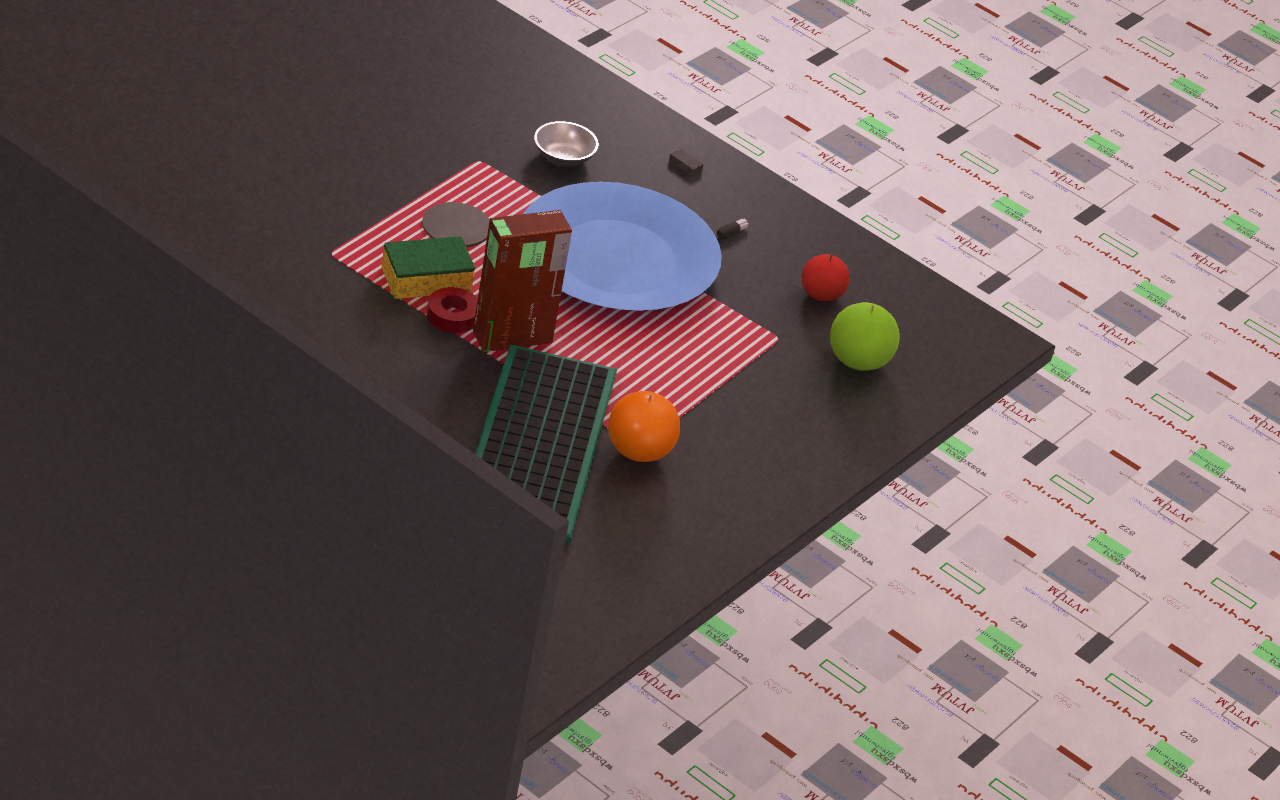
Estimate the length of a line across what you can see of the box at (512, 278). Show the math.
Physical size: about 9.7 cm
Opposite edges: (481, 274), (561, 286)
Size in the image = sqrt((561 - 481)^2 + (286 - 274)^2) = 81 px
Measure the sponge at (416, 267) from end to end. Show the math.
Physical size: about 10.7 cm
Opposite edges: (383, 271), (472, 263)
Size in the image = sqrt((472 - 383)^2 + (271 - 263)^2) = 89 px
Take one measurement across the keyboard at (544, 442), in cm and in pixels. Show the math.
Physical size: about 12.9 cm
Opposite edges: (484, 426), (593, 456)
Size in the image = sqrt((593 - 484)^2 + (456 - 426)^2) = 113 px
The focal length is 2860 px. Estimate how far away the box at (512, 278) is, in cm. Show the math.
Distance = focal length * physical size / size in the image = 2860 * 9.7 / 81 = 342.5 cm
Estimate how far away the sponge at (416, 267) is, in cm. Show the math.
Distance = focal length * physical size / size in the image = 2860 * 10.7 / 89 = 343.8 cm
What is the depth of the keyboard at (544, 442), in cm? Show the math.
Distance = focal length * physical size / size in the image = 2860 * 12.9 / 113 = 326.5 cm
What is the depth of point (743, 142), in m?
5.23
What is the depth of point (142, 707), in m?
3.35
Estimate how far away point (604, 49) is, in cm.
538.5
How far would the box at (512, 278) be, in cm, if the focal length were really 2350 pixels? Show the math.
Distance = focal length * physical size / size in the image = 2350 * 9.7 / 81 = 281.4 cm
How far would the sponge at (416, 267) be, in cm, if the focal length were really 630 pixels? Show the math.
Distance = focal length * physical size / size in the image = 630 * 10.7 / 89 = 75.7 cm
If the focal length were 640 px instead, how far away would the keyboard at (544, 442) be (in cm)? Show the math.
Distance = focal length * physical size / size in the image = 640 * 12.9 / 113 = 73.1 cm
